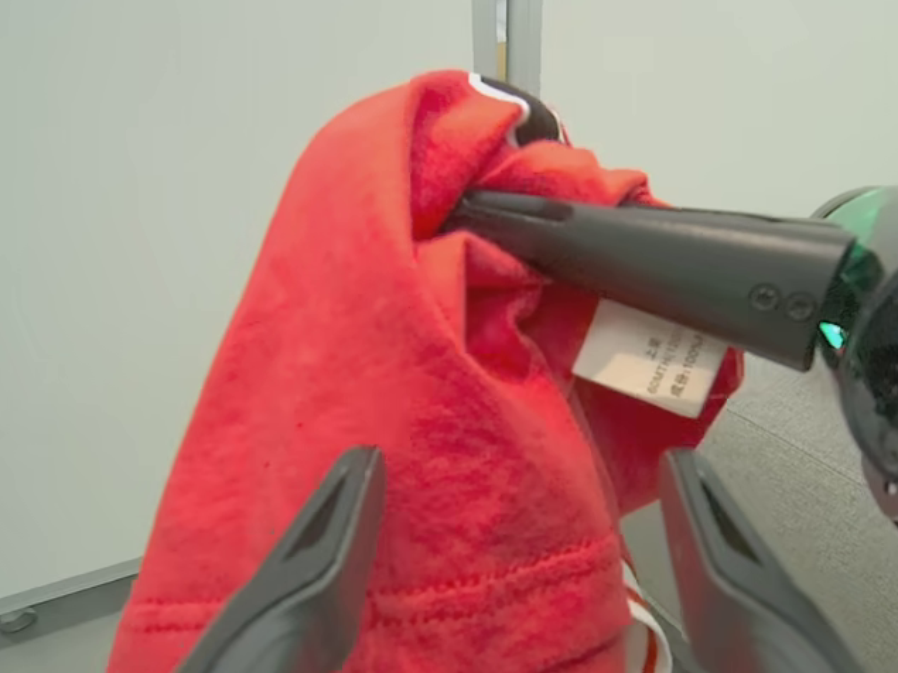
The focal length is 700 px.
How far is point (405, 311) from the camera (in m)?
0.115
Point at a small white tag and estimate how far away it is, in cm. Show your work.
Position in the image: (648, 358)
Endpoints: (588, 335), (711, 382)
Size in the image = √((711 − 588)² + (382 − 335)²) = 132 px
Real size ≈ 2.6 cm
Distance from the camera = focal length × real size ÷ size in the image = 700 × 2.6 ÷ 132 = 13.8 cm
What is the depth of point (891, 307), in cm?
11.1
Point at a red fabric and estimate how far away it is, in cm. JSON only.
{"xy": [403, 340], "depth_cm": 11.5}
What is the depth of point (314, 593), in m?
0.081
